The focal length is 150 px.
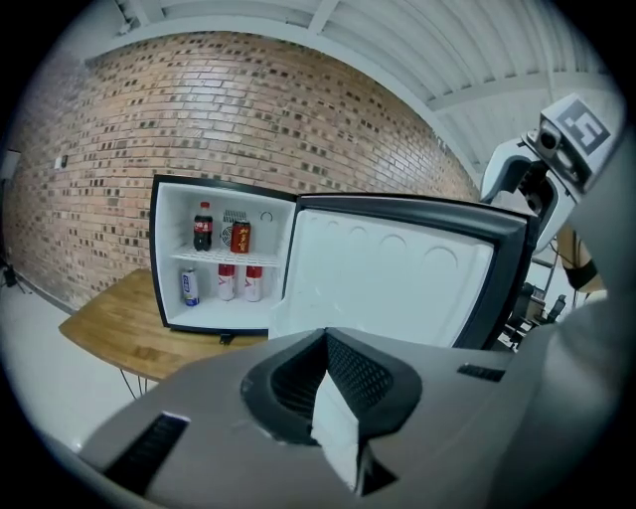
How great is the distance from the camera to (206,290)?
513 millimetres

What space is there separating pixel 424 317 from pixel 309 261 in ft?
0.79

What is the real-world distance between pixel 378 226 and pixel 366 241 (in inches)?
1.16

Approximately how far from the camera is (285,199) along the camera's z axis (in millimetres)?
394

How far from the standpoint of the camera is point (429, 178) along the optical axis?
1.31m

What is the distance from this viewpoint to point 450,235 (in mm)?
137

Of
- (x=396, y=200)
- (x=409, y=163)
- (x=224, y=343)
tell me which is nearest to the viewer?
(x=396, y=200)

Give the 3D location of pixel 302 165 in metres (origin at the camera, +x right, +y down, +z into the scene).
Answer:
(-0.119, -0.522, 0.857)

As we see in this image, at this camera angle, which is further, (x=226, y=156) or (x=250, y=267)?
(x=226, y=156)

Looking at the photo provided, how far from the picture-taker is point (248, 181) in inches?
30.33

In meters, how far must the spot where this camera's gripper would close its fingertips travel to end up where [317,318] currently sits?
0.22

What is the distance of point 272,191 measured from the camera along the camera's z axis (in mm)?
375

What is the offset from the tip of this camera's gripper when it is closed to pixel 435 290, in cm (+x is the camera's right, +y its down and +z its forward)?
(12.3, -0.6, 3.6)

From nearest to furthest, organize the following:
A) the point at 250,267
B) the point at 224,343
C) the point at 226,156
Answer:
the point at 224,343 < the point at 250,267 < the point at 226,156

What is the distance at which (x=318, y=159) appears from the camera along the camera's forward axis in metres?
0.88

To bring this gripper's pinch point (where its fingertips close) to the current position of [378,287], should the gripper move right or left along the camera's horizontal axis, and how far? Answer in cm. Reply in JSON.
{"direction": "right", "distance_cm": 7.3}

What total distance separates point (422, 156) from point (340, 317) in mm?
1733

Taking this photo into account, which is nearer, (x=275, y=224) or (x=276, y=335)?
(x=276, y=335)

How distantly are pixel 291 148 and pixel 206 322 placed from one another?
968mm

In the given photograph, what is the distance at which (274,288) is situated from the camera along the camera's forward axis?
0.63m

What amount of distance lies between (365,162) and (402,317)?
113.1cm

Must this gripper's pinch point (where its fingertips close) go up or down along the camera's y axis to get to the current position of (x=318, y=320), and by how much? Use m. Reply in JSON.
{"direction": "down", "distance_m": 0.099}

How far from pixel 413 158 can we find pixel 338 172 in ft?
2.82

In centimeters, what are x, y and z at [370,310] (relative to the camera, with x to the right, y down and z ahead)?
(7.4, 9.3, 21.4)

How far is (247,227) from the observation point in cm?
48.2

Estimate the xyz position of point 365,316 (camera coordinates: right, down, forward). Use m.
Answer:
(0.068, 0.105, 0.220)

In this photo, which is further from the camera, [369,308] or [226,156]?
[226,156]
